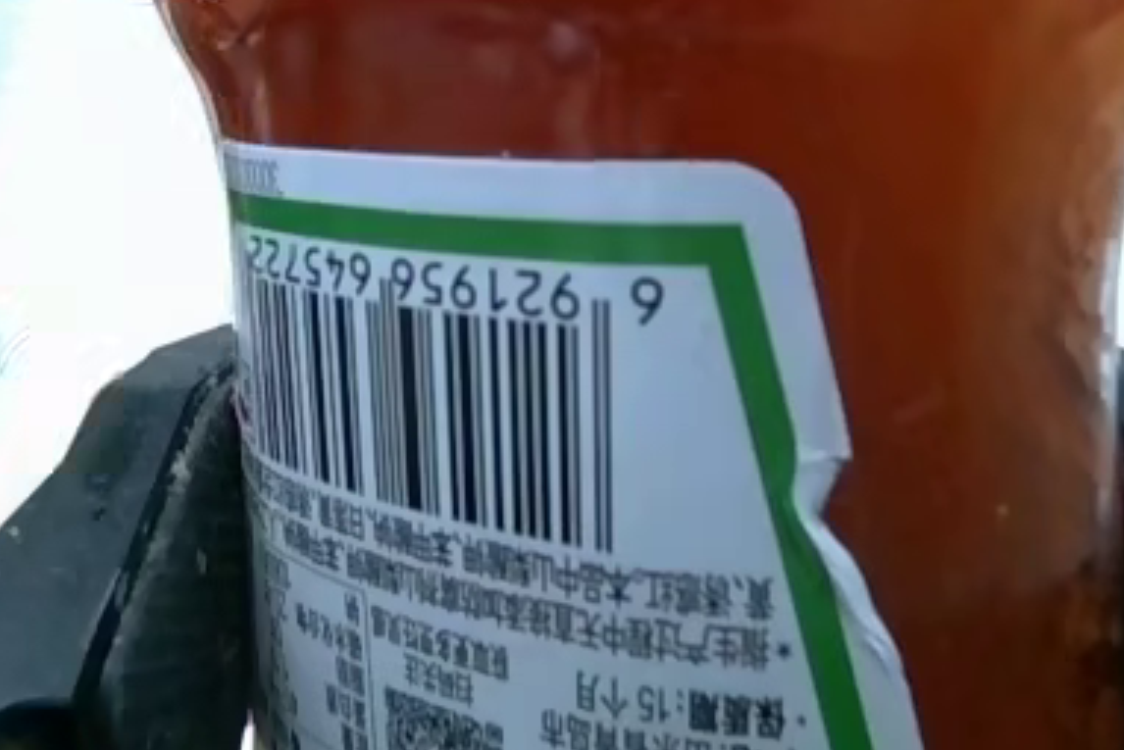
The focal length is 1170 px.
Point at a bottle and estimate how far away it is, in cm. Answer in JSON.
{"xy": [692, 269], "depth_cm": 5.7}
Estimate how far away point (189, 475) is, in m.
0.073
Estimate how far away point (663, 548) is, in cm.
5.9
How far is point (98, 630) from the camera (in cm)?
6.2
